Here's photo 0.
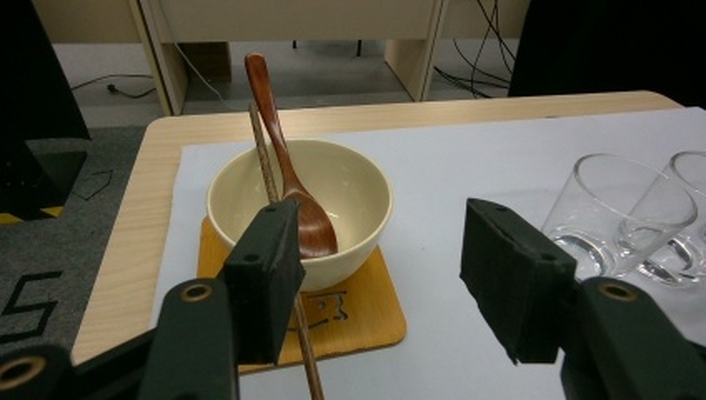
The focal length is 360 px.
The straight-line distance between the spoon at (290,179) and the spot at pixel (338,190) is 4.6 cm.
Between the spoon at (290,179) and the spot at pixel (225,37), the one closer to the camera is the spoon at (290,179).
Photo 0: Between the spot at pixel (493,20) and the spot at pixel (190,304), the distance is 187.1 cm.
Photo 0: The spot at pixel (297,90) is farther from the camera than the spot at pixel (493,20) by 28.4 cm.
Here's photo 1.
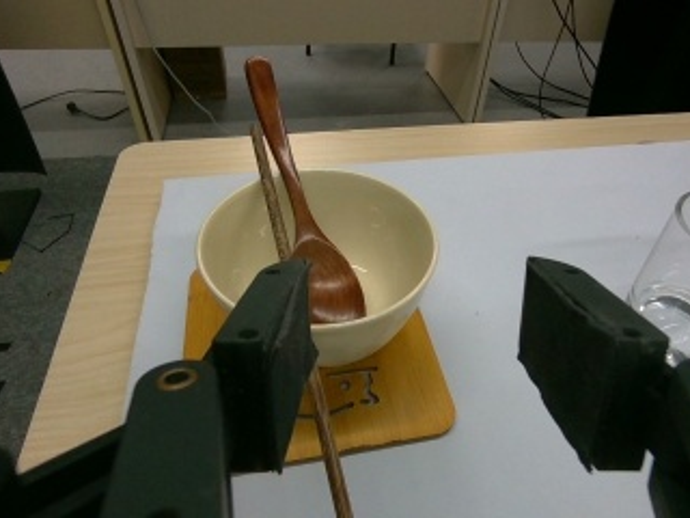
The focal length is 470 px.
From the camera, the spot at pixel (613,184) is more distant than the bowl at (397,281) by 12.6 cm.
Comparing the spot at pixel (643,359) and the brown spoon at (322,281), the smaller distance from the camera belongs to the spot at pixel (643,359).
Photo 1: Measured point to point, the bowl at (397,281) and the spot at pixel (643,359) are 20.8 cm apart.
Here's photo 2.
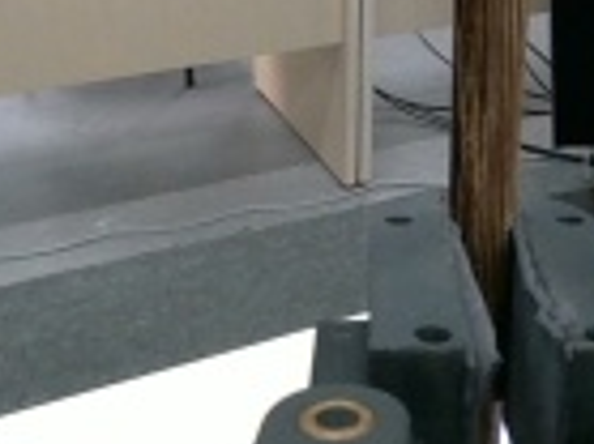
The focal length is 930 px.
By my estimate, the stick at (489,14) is 9.3 cm from the camera.
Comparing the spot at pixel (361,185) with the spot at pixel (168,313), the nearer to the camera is the spot at pixel (168,313).
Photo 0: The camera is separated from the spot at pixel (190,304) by 6.3 cm.
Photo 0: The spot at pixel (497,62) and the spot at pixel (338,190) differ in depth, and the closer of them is the spot at pixel (338,190).
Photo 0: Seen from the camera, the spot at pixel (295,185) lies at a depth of 26.7 cm.
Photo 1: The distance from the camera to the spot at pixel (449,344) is 27.6 cm.
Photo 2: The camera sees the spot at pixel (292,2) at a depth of 171.4 cm.
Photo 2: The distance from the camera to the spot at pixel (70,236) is 183.1 cm.
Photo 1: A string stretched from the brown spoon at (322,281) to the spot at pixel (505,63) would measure 242.3 cm.
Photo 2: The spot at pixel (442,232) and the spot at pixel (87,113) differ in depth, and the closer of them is the spot at pixel (442,232).
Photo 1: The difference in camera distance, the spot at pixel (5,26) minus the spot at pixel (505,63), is -91.2 cm.
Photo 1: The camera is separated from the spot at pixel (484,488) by 21.6 cm.
